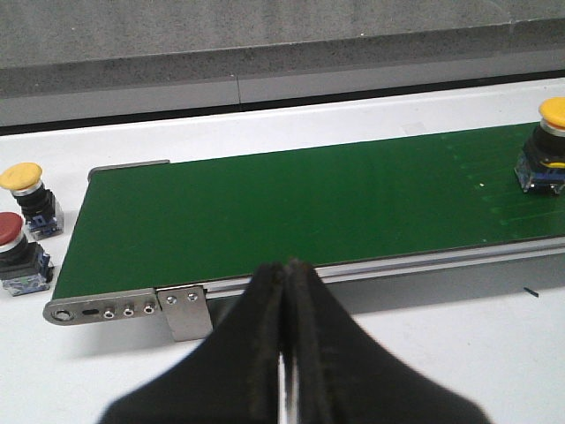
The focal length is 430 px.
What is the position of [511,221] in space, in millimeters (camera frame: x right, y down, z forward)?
(183, 23, 350)

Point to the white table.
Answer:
[441,349]

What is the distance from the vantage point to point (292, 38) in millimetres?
572

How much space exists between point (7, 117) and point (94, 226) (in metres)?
0.337

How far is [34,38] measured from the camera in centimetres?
59.9

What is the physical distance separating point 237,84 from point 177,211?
0.917 feet

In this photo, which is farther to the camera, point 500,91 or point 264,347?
point 500,91

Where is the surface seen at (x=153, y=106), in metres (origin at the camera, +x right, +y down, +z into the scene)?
(-0.182, -0.120, 0.607)

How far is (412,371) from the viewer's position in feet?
0.221

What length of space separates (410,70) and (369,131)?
4.62 inches

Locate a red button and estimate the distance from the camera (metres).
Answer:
[18, 252], 0.374 metres

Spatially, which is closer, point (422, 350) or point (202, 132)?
point (422, 350)

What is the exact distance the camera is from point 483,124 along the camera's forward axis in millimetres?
579

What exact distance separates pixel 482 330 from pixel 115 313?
11.34 inches

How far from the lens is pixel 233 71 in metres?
0.579

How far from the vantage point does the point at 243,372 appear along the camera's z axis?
6.7 cm

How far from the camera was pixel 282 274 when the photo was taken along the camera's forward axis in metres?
0.107

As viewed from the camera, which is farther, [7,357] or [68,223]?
[68,223]

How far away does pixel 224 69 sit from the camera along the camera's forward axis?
57.4 centimetres
